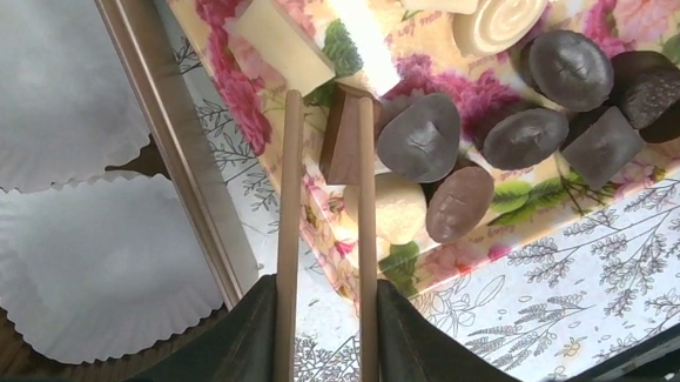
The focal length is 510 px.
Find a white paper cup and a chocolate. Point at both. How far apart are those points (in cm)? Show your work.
White paper cup: pixel (91, 254), depth: about 20.9 cm
Chocolate: pixel (651, 80), depth: about 19.5 cm
Difference in the image plane: about 23.5 cm
Depth difference = 20.9 - 19.5 = 1.4 cm
Straight-line distance = sqrt(difference in the image plane^2 + depth difference^2) = sqrt(23.5^2 + 1.4^2) = 23.5 cm
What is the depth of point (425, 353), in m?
0.089
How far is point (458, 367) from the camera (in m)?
0.082
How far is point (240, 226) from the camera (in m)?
0.214
